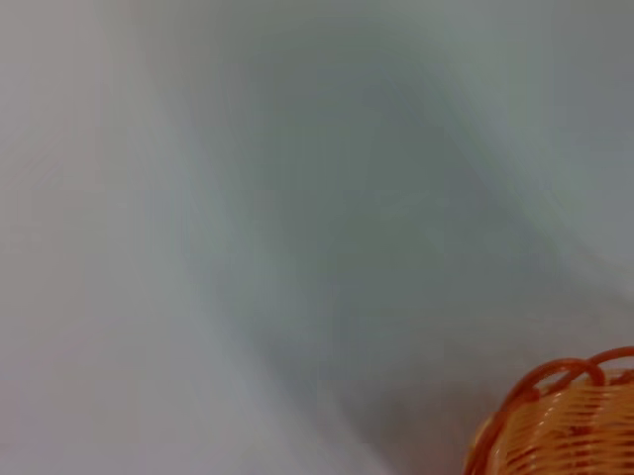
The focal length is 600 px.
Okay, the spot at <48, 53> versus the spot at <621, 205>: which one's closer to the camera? Of the two, the spot at <48, 53> and the spot at <621, 205>, the one nearest the camera is the spot at <48, 53>.
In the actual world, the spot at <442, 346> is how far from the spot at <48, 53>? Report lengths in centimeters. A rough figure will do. The spot at <48, 53> lies at a distance from the spot at <442, 346> of about 20 cm.
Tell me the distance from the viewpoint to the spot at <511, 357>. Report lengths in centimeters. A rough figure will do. Measured from the camera, the spot at <511, 357> is 25 cm away.
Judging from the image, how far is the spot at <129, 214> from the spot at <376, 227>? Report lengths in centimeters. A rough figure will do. The distance separating the spot at <129, 214> and the spot at <376, 227> is roughly 10 cm.
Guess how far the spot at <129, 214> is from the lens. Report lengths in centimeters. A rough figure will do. The spot at <129, 214> is at a depth of 23 cm.
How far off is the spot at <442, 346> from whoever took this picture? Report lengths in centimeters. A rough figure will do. From the lens, the spot at <442, 346> is about 24 cm away.
